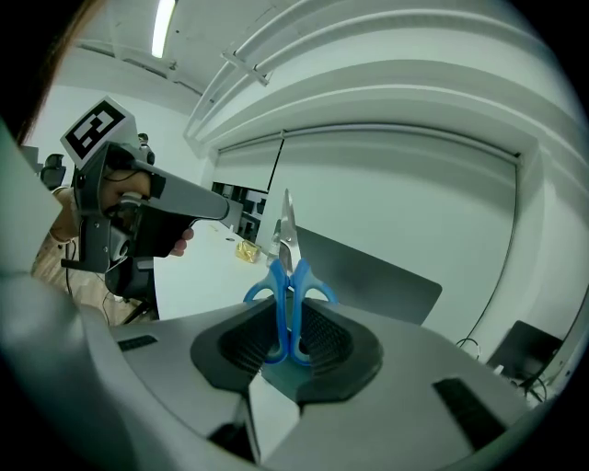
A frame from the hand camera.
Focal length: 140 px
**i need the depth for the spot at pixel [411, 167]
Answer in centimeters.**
59.4 cm

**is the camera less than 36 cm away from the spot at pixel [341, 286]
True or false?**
False

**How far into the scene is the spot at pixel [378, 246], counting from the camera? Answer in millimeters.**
704 mm

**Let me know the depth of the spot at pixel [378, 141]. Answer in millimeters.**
706 mm

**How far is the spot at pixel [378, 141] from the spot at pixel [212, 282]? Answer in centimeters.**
117.0 cm

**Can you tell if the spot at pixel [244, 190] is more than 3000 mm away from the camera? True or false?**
False

